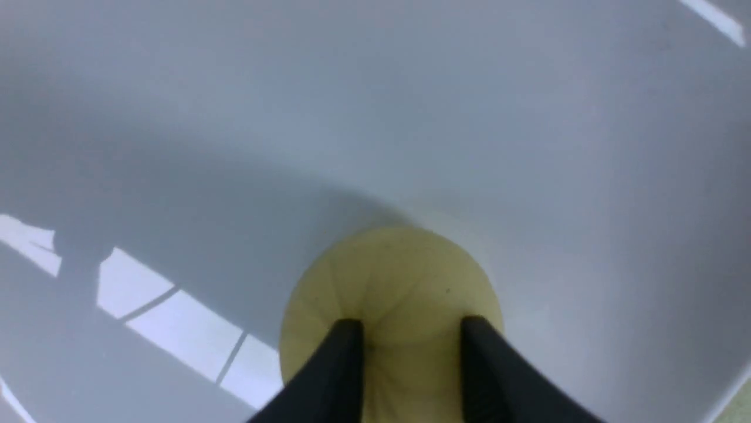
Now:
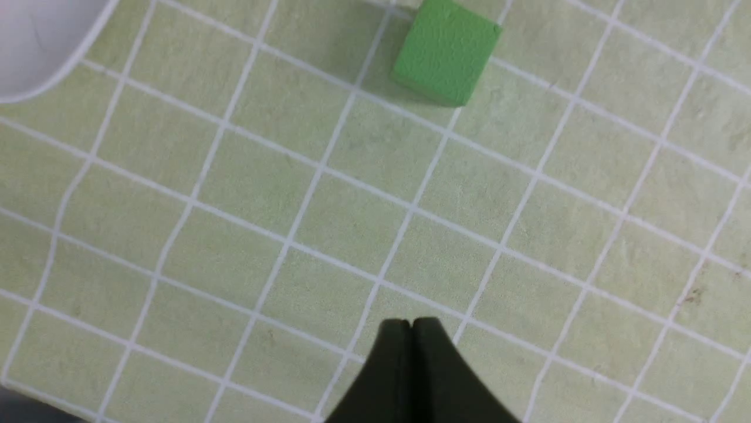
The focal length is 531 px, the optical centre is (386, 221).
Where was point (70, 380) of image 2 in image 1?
out of view
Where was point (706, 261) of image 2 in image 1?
out of view
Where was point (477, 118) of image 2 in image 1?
out of view
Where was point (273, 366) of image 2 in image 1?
out of view
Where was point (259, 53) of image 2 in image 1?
out of view
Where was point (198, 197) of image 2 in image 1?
out of view
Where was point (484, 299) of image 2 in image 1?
out of view
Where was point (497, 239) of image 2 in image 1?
out of view
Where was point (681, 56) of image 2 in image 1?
out of view
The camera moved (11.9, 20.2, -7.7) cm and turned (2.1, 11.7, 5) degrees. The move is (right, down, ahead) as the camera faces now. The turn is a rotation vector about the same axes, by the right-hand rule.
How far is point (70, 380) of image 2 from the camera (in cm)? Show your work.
In image 1: out of view, so can't triangulate
Depth ≈ 26.6 cm
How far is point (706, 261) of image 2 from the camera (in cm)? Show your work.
In image 1: out of view, so can't triangulate
Depth ≈ 27.4 cm
